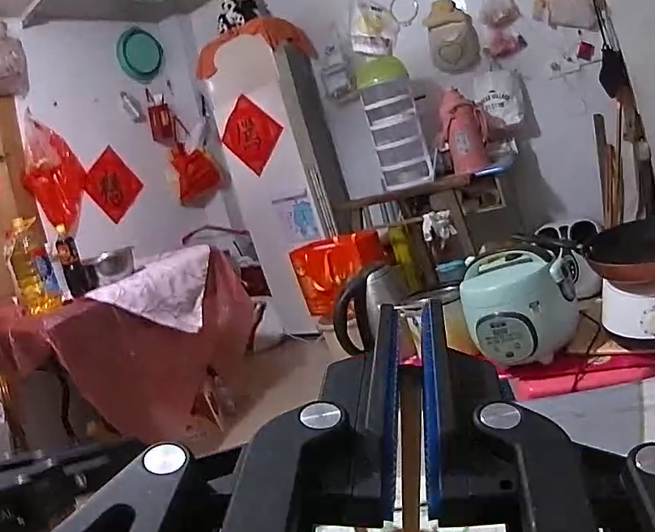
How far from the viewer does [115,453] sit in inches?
7.37

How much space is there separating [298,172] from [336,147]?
0.350 meters

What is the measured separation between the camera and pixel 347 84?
8.346 ft

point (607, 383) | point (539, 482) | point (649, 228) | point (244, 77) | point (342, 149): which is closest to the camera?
point (539, 482)

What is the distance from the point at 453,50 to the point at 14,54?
7.447ft

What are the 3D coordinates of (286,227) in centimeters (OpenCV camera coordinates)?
(-22.1, -20.6, 268.4)

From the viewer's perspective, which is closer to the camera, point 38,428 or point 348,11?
point 38,428

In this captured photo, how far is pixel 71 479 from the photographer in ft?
0.529

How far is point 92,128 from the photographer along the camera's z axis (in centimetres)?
256.9

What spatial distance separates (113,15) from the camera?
2.599 meters

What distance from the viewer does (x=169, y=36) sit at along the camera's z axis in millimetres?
2993

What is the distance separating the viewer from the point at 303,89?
2560 mm

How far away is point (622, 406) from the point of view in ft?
2.073

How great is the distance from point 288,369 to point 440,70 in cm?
170.2

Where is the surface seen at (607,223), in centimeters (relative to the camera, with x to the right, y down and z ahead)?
(129.0, -17.2, 204.8)

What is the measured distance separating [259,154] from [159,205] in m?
0.792

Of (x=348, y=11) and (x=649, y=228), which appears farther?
(x=348, y=11)
